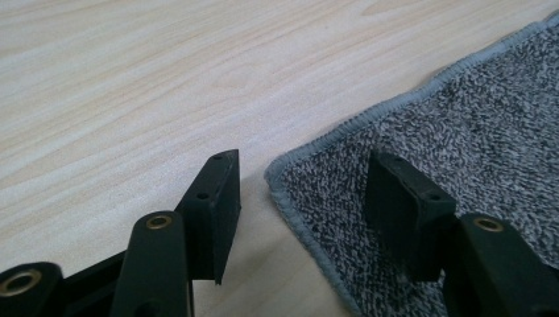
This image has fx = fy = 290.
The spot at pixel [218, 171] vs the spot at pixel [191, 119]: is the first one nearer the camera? Yes
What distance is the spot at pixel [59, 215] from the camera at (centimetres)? 11 cm
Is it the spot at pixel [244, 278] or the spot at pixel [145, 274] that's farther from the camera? The spot at pixel [244, 278]
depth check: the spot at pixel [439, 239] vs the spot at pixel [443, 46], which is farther The spot at pixel [443, 46]
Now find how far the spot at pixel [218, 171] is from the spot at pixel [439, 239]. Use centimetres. 6 cm
